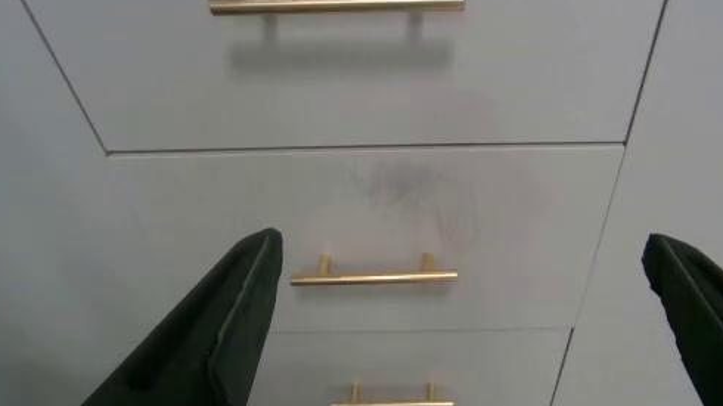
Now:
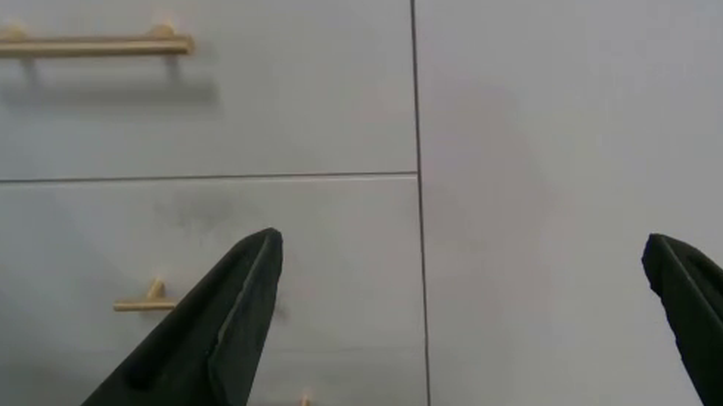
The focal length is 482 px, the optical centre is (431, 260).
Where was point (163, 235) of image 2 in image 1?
[349, 208]
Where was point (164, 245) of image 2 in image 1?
[347, 219]
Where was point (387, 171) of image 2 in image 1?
[594, 141]
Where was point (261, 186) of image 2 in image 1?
[466, 156]
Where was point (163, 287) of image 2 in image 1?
[329, 262]
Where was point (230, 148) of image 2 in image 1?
[449, 115]
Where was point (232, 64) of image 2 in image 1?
[482, 26]
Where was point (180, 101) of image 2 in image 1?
[417, 65]
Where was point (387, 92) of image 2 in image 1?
[623, 57]
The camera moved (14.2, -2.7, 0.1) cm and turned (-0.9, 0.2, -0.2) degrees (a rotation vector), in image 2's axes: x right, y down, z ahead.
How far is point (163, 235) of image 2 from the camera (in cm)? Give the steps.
Same point in image 1: (349, 208)
Lens distortion: small
With the camera's turn undone = (349, 208) rotated by (0.9, -0.2, 0.2) degrees = (347, 200)
Disparity in x = 347 − 163 = 184 px
Pixels from centre = 347 − 431 = -84 px
Depth = (focal length × move right − pixels from centre × move ahead) / disparity = (482 × 14.2 − (-84) × 0.1) / 184 = (6844.4 − (-8.4)) / 184 = 6852.8 / 184 = 37.2 cm
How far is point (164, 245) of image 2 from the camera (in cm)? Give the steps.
Same point in image 1: (347, 219)
Lens distortion: small
With the camera's turn undone = (347, 219) rotated by (0.9, -0.2, 0.2) degrees = (345, 211)
Disparity in x = 345 − 164 = 181 px
Pixels from centre = 345 − 431 = -86 px
Depth = (focal length × move right − pixels from centre × move ahead) / disparity = (482 × 14.2 − (-86) × 0.1) / 181 = (6844.4 − (-8.6)) / 181 = 6853 / 181 = 37.9 cm
